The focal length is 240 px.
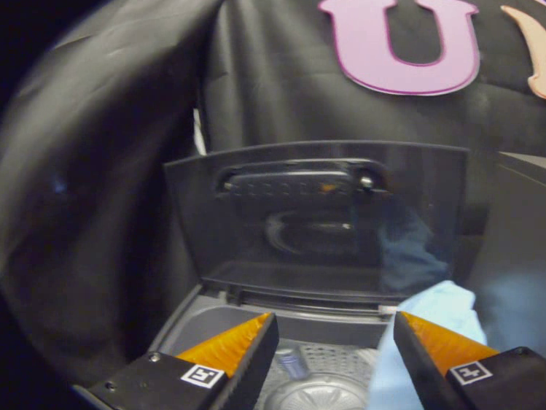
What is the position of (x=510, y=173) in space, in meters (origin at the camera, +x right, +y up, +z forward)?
(0.196, 0.038, 0.127)

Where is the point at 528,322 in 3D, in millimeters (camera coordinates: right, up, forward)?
(180, -101, 75)

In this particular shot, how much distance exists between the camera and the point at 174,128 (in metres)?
0.412

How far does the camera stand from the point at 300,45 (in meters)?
0.352

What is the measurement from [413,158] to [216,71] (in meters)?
0.427

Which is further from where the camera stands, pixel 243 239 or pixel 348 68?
pixel 348 68

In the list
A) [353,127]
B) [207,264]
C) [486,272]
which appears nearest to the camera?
[486,272]

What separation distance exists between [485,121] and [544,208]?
0.313 meters

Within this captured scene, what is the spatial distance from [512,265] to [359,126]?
1.110ft

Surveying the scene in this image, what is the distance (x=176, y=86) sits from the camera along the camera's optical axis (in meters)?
0.376

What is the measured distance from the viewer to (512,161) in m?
0.122

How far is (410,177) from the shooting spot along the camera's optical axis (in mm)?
180

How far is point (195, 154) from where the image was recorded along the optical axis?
473 mm

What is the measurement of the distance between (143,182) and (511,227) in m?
0.503

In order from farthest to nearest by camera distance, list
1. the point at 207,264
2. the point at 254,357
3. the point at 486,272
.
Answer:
the point at 207,264 > the point at 486,272 > the point at 254,357

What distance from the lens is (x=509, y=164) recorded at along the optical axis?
0.416 feet

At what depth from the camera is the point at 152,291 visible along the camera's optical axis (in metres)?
0.385

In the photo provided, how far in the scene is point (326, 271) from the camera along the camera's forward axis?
9.81 inches

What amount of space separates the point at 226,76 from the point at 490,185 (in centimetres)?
56.1

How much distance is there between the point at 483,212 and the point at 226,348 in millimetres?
487

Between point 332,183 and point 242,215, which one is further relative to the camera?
point 242,215

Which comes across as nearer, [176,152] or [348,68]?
[348,68]

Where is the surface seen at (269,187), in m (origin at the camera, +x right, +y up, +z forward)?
(-0.004, 0.019, 0.225)
